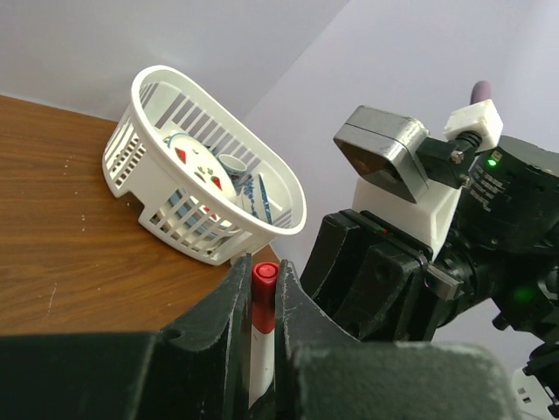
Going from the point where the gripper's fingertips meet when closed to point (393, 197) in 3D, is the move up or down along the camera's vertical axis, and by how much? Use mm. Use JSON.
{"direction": "up", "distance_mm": 33}

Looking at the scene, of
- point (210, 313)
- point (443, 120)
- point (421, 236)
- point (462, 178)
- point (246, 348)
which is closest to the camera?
point (210, 313)

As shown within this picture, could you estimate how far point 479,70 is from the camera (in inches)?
27.43

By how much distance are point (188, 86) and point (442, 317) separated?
2.280 ft

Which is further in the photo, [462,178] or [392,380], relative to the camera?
[462,178]

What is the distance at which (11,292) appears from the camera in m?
0.375

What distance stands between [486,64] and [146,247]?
748 millimetres

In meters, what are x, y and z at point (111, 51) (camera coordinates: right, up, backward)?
(-0.310, 0.288, -0.602)

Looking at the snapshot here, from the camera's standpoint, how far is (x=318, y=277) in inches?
7.38

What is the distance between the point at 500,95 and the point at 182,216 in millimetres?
661

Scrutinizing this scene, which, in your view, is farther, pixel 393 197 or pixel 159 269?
pixel 159 269

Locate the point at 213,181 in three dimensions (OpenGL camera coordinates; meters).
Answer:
(-0.148, 0.065, -0.707)

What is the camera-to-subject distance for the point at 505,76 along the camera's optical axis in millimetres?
675

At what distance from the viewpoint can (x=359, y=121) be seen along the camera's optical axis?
16.7 centimetres

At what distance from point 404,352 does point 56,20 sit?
2.211ft

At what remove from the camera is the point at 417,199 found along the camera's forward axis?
0.164 metres

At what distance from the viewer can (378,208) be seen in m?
0.191

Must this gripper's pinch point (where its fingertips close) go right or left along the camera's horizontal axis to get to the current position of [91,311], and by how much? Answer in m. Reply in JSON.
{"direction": "left", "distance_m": 0.237}

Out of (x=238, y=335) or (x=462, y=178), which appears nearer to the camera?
(x=238, y=335)

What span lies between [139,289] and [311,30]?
717mm

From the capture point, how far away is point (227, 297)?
0.100m

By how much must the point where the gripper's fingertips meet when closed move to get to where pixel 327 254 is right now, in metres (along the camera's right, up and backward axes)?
(0.032, 0.002, -0.038)

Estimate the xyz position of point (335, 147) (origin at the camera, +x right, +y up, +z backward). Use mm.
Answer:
(127, 163, -849)

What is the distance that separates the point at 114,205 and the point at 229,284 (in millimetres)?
529

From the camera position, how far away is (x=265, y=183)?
0.828 meters

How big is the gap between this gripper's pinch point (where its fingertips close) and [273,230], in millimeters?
421

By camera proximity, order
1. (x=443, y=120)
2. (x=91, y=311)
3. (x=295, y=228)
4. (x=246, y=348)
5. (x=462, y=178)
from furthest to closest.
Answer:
1. (x=443, y=120)
2. (x=295, y=228)
3. (x=91, y=311)
4. (x=462, y=178)
5. (x=246, y=348)
